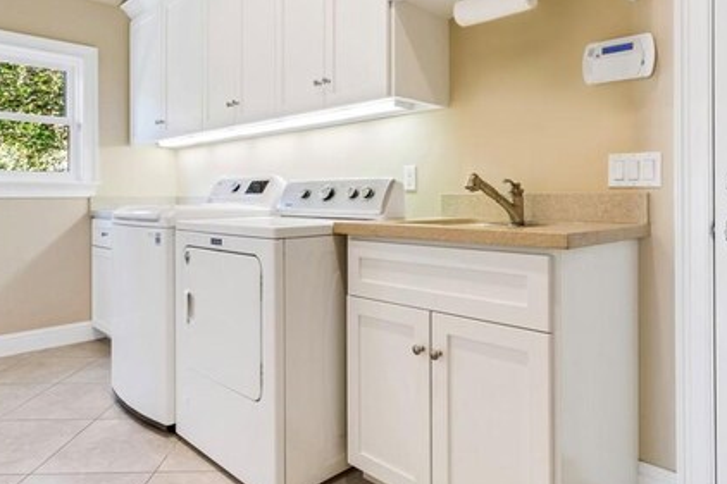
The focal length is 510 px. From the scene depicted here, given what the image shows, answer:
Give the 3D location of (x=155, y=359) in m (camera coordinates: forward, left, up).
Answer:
(2.20, 0.87, -0.48)

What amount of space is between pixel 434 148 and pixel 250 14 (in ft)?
3.99

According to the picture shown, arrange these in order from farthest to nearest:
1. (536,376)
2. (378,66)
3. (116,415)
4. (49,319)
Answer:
(49,319) > (116,415) > (378,66) > (536,376)

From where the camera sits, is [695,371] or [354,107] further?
[354,107]

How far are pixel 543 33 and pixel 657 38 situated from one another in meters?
0.38

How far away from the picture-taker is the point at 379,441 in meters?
1.70

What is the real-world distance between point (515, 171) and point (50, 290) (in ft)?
10.1

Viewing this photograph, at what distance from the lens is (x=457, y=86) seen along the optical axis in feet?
6.89

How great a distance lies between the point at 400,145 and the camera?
7.70 feet

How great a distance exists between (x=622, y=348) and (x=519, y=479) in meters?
0.53

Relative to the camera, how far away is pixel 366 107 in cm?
214

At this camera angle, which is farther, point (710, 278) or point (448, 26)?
point (448, 26)

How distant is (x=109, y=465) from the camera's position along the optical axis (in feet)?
6.50

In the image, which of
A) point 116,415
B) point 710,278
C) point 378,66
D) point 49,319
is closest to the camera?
point 710,278

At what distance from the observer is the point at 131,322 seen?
2.33 metres

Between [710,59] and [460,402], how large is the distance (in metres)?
1.25

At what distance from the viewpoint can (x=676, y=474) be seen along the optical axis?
167 cm

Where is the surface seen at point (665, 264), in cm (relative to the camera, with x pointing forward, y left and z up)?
(163, -95, -6)

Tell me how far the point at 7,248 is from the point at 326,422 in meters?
2.61

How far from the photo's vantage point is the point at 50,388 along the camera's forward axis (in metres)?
2.74

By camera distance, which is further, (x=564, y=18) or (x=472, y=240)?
(x=564, y=18)

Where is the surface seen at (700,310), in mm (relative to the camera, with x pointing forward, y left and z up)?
(1583, -1019, -203)

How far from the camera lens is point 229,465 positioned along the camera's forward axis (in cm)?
186
